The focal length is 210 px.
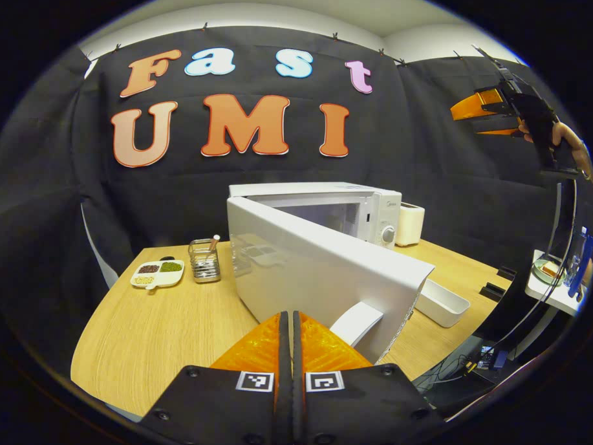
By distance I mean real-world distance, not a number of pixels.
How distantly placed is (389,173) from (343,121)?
0.417 meters

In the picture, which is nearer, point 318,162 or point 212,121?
point 212,121

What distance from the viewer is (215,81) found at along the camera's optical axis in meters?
0.643

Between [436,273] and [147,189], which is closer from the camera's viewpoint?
[436,273]

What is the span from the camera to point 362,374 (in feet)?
0.201

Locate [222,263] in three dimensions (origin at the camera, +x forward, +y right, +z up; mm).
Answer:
(628, -238, -151)

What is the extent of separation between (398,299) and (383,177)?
1082 millimetres

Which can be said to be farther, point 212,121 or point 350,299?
point 212,121

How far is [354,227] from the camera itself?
1.721ft

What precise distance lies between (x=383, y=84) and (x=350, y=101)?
0.346 m

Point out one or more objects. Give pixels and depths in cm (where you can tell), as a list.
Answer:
- door handle (355, 324): 12.2 cm
- white tray (442, 302)
- desk (163, 324): 32.1 cm
- microwave oven (326, 210)

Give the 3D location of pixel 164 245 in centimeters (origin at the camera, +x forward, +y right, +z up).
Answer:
(82.0, -61.3, -12.0)

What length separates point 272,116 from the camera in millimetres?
769

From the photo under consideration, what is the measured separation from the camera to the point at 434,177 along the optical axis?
3.333 feet

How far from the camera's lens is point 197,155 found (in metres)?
0.724

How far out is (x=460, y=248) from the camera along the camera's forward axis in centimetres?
91.9

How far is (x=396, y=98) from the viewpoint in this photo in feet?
3.120

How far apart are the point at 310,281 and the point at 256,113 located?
82.1 centimetres
